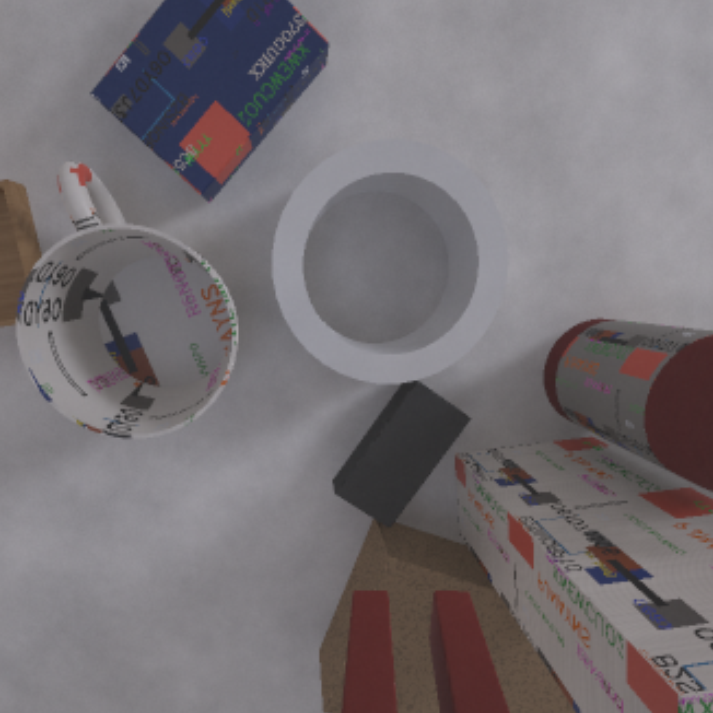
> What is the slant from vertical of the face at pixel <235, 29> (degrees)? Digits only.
90
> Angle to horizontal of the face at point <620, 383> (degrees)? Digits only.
90
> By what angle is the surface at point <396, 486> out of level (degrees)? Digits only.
0
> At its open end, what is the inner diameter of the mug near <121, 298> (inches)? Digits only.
3.2
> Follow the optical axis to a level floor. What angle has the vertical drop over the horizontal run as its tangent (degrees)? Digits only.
80
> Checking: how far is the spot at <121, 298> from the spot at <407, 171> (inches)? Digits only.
5.9
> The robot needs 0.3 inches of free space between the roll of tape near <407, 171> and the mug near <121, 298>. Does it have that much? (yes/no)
Yes
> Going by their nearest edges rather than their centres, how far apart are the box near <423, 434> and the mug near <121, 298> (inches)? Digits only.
3.2
